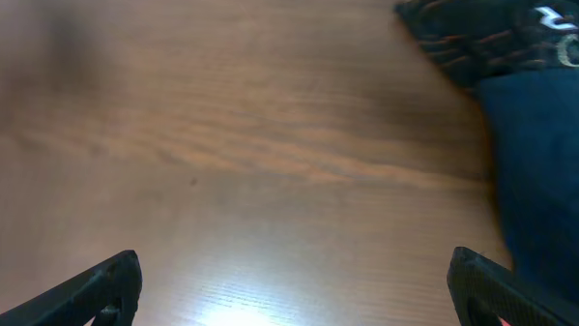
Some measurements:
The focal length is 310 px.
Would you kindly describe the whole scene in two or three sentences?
A brown wooden surface with visible grain fills most of the view, with a bright patch of reflected light near the bottom. Dark blue fabric lies along the right side, with a darker piece bearing pale markings at the upper right. Two dark gripper fingers reach in from the bottom corners.
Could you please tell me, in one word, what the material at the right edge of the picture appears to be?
Fabric
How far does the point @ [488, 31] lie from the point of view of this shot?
12 inches.
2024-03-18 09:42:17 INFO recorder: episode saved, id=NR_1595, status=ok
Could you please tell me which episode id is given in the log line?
The episode id is NR_1595.
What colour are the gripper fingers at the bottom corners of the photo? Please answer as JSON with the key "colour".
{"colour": "black"}
